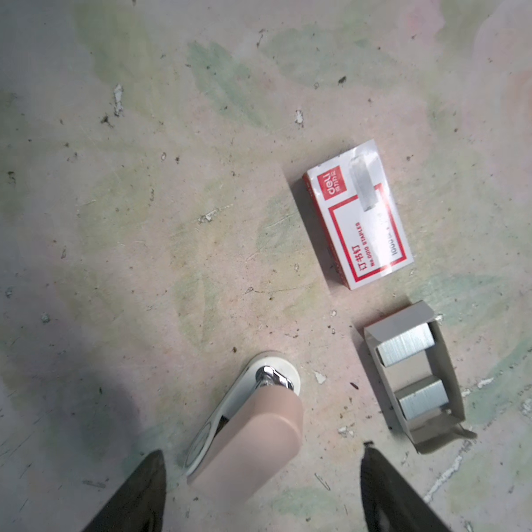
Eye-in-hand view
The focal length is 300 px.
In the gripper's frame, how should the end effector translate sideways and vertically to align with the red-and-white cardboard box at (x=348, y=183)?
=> 38 millimetres right and 69 millimetres up
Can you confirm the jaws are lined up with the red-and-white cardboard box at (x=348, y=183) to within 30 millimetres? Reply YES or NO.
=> NO
